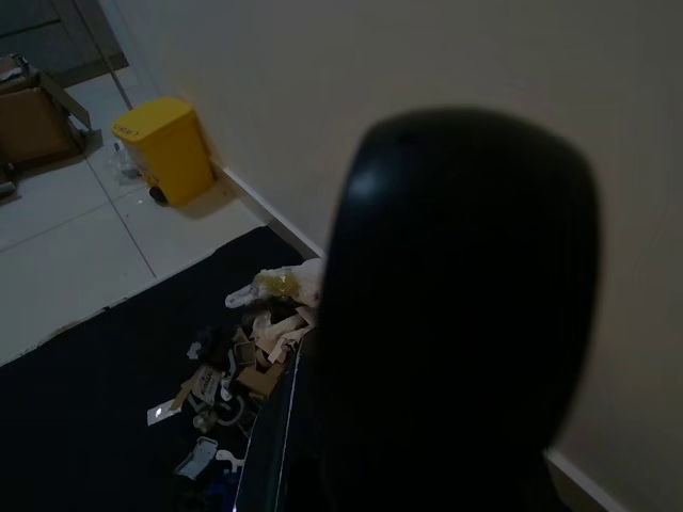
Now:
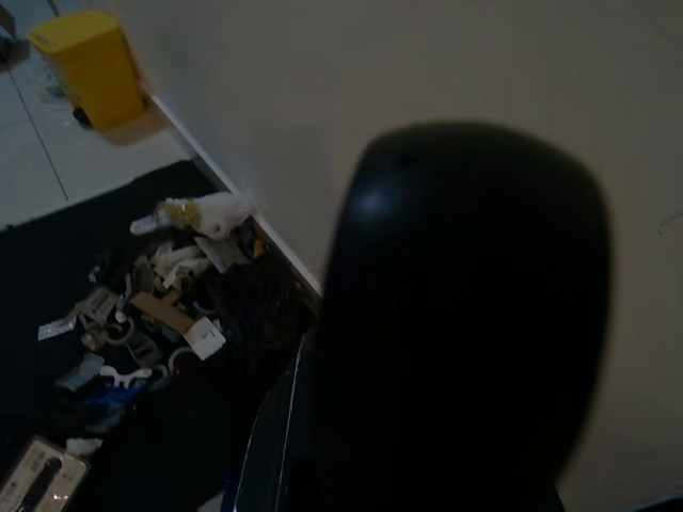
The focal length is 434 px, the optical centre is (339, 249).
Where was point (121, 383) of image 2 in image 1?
[238, 468]
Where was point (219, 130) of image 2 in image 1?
[308, 198]
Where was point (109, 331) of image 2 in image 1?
[217, 411]
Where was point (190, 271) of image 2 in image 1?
[295, 343]
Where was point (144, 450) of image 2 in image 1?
out of view
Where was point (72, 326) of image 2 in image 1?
[180, 409]
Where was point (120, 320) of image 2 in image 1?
[225, 398]
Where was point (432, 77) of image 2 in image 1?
[638, 140]
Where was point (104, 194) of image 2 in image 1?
[189, 268]
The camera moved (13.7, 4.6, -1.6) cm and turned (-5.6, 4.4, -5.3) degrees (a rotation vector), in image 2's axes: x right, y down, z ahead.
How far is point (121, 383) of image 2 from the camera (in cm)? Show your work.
Same point in image 1: (238, 468)
Lens distortion: small
Without the rotation = (238, 468) rotated by (5.6, -4.4, 5.3) degrees = (190, 410)
Parallax in x = 190 - 121 = 69 px
Pixels from centre = 190 - 339 = -149 px
Depth = (focal length × move right - pixels from centre × move ahead) / parallax = (434 × 13.7 - (-149) × (-1.6)) / 69 = (5945.8 - 238.4) / 69 = 5707.4 / 69 = 82.7 cm
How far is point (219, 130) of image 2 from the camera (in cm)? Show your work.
Same point in image 1: (308, 198)
Lens distortion: small
Without the rotation = (308, 198) rotated by (5.6, -4.4, 5.3) degrees = (280, 149)
Parallax in x = 280 - 219 = 61 px
Pixels from centre = 280 - 339 = -59 px
Depth = (focal length × move right - pixels from centre × move ahead) / parallax = (434 × 13.7 - (-59) × (-1.6)) / 61 = (5945.8 - 94.4) / 61 = 5851.4 / 61 = 95.9 cm
